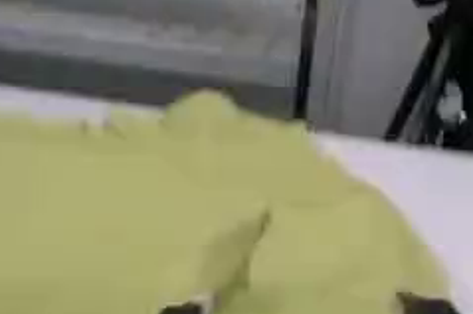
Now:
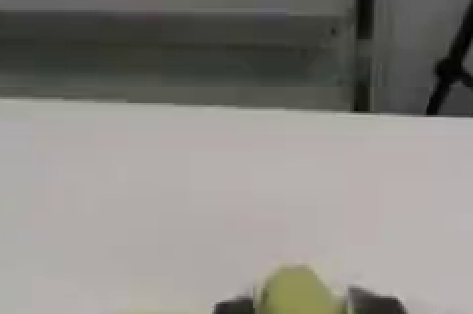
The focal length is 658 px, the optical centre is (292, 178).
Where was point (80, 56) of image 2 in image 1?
hidden
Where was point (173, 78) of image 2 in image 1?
hidden
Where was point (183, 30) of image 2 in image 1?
[154, 92]
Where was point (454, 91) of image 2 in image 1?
hidden
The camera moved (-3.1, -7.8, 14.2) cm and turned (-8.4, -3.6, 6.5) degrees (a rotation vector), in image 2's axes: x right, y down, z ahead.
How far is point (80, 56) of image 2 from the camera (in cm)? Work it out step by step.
Match in image 1: hidden, so can't triangulate
Estimated depth ≈ 122.7 cm
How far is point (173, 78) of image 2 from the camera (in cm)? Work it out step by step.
Match in image 1: hidden, so can't triangulate
Estimated depth ≈ 122.6 cm
